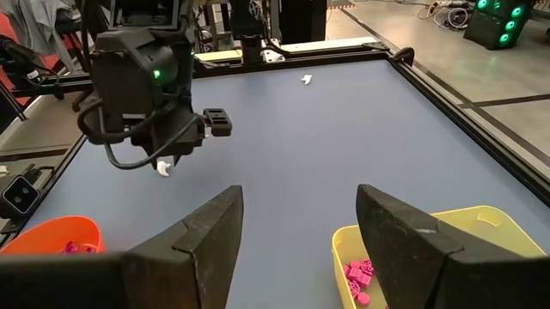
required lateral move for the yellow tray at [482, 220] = Right
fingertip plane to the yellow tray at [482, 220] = 162 mm
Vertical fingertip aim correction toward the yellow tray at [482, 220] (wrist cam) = Down
